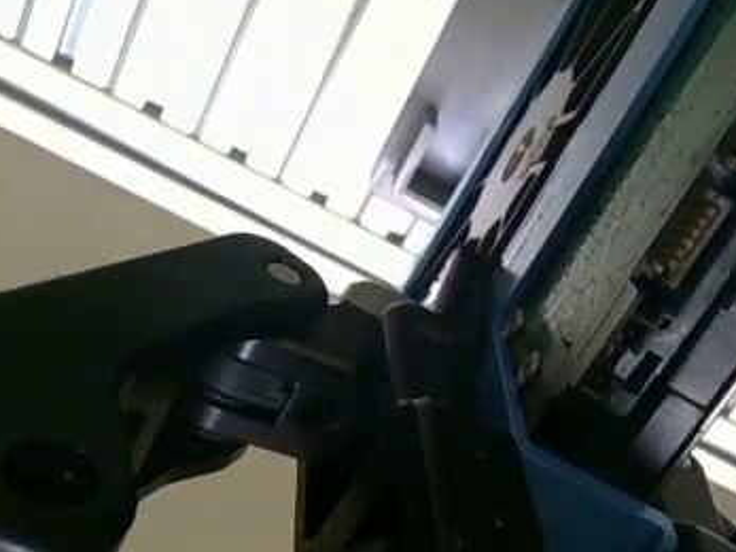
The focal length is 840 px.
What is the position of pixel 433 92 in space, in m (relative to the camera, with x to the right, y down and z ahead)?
(0.030, -0.080, 0.378)

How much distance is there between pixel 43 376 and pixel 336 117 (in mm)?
321

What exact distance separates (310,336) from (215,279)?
1.5 cm

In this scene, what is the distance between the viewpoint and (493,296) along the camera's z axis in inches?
5.32

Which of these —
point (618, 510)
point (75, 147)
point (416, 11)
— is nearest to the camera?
point (618, 510)

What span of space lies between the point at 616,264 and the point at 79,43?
33.3cm

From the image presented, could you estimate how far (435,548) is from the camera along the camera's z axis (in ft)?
0.236

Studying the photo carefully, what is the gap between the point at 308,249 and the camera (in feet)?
1.351

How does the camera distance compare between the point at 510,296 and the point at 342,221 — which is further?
the point at 342,221

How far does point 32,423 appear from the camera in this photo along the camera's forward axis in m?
0.073

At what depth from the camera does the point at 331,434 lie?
0.347 ft

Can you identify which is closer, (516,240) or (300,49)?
(516,240)

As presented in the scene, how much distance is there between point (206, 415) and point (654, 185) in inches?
2.56

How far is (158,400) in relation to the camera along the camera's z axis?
93 millimetres

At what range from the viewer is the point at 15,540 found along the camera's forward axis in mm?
62

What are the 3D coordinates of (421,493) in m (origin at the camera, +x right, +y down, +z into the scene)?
(0.005, 0.021, 0.079)

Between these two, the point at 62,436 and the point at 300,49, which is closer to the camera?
the point at 62,436

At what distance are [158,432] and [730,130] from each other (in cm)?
7.7

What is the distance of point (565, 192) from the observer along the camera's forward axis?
130 mm

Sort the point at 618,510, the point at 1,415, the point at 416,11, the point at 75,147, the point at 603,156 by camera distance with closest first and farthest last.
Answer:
the point at 1,415 → the point at 618,510 → the point at 603,156 → the point at 416,11 → the point at 75,147

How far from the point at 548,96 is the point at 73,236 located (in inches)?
11.89

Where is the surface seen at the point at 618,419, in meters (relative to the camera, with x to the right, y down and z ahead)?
(0.033, 0.019, 0.107)

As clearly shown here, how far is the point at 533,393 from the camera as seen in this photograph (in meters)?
0.114
